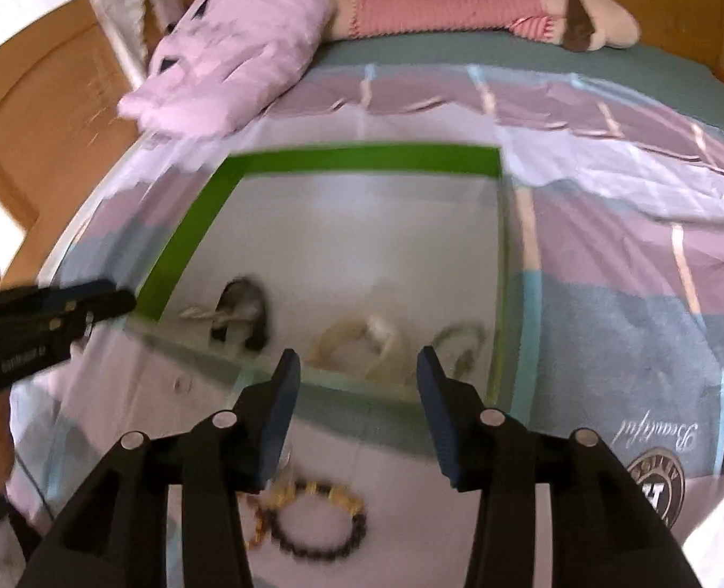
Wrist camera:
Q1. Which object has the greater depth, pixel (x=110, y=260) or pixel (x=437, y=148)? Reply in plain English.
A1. Between pixel (x=110, y=260) and pixel (x=437, y=148), the more distant from the lens is pixel (x=110, y=260).

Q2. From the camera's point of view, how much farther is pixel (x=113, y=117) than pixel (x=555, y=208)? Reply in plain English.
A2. Along the optical axis, pixel (x=113, y=117) is offset behind pixel (x=555, y=208) by 9.4 inches.

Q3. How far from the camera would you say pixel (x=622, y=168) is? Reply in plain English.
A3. Measured from the camera, pixel (x=622, y=168) is 11.4 inches away.

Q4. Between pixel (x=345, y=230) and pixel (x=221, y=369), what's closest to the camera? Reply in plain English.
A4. Comparing pixel (x=345, y=230) with pixel (x=221, y=369), the nearer to the camera is pixel (x=221, y=369).

